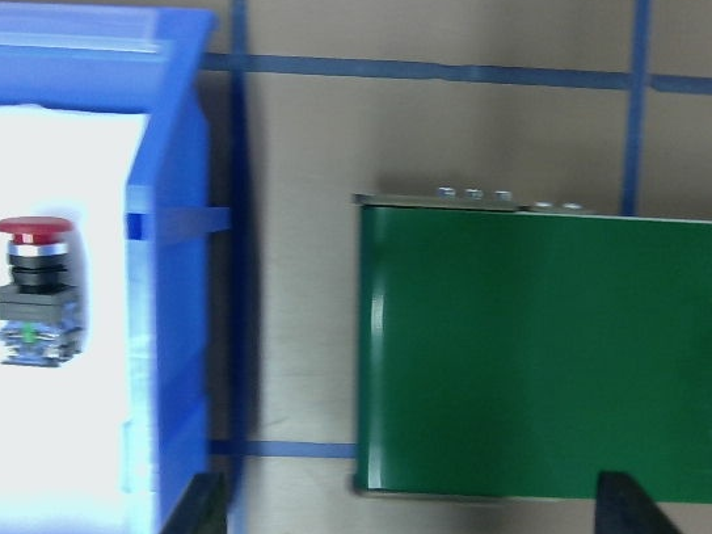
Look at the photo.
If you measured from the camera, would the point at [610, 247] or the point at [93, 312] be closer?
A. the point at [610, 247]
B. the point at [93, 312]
A. the point at [610, 247]
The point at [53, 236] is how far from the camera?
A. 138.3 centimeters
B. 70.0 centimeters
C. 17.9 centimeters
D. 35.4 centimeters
D. 35.4 centimeters
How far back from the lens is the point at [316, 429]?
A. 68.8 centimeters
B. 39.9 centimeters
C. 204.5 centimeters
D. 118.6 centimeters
B. 39.9 centimeters
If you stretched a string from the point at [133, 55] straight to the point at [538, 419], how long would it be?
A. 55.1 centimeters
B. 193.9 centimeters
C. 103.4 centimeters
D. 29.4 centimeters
D. 29.4 centimeters
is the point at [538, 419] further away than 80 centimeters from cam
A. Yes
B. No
B. No
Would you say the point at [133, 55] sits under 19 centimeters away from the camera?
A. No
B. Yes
A. No
